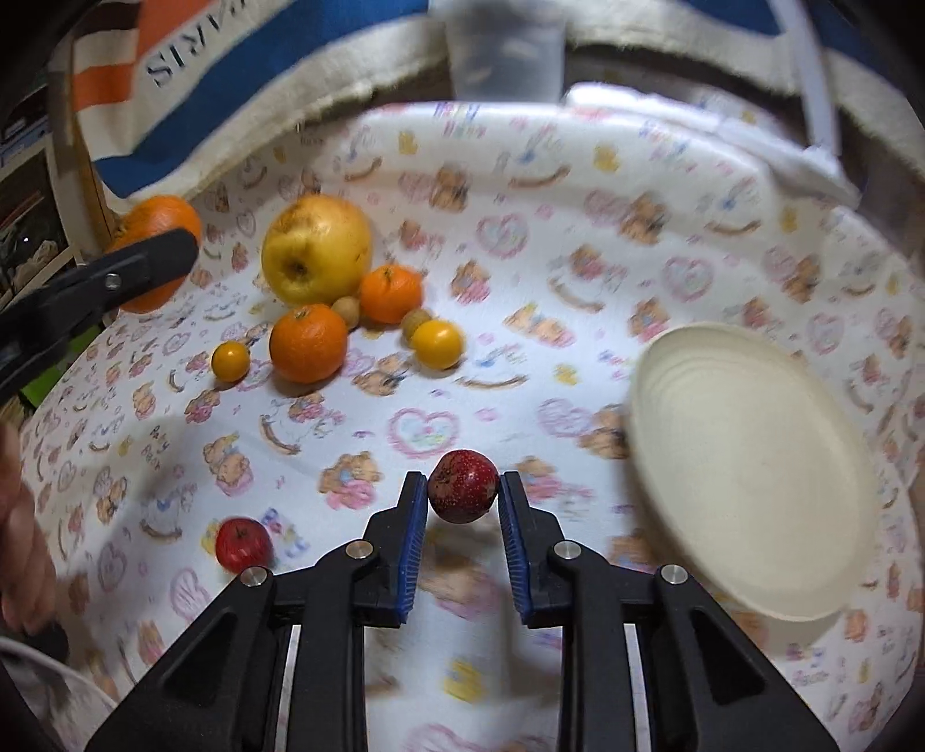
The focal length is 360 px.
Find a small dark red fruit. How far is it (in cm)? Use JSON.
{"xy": [463, 479], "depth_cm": 11.2}
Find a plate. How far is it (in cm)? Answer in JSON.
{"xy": [756, 471], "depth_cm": 14.2}
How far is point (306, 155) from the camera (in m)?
0.23
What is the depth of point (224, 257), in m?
0.32
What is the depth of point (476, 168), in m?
0.20
